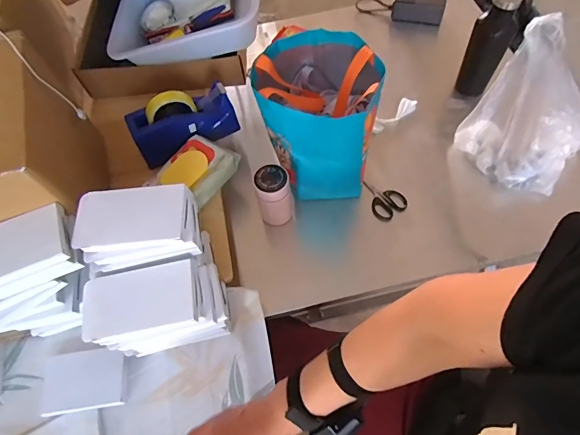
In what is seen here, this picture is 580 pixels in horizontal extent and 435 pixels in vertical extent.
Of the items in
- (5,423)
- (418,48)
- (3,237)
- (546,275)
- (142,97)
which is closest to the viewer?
(546,275)

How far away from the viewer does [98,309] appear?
0.525 metres

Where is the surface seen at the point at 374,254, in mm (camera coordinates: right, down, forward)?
(175, 76, 808)

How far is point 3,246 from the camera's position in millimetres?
529

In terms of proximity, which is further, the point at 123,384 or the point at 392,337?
the point at 123,384

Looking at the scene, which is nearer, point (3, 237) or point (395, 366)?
point (395, 366)

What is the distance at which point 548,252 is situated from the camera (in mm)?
262

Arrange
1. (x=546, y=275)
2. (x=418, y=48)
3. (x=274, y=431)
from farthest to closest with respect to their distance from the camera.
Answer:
(x=418, y=48), (x=274, y=431), (x=546, y=275)

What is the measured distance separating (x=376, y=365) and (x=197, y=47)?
70.9cm

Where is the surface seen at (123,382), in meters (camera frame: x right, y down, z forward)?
(-0.254, 0.252, 0.597)

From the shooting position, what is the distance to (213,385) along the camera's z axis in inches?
23.94

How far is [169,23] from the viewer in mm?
873

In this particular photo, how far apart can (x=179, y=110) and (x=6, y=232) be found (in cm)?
35.5

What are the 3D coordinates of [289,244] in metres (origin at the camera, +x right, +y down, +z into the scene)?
(-0.002, 0.059, 0.869)

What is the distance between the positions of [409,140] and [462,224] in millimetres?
219

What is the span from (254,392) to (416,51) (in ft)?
2.924

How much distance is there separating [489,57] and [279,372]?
2.446 ft

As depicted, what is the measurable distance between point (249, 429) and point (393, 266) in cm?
43.3

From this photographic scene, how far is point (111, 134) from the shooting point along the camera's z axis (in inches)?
33.06

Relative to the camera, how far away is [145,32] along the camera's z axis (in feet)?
2.836

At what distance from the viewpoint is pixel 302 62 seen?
74.5 cm

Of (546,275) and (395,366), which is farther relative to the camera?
(395,366)

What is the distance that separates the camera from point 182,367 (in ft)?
2.005
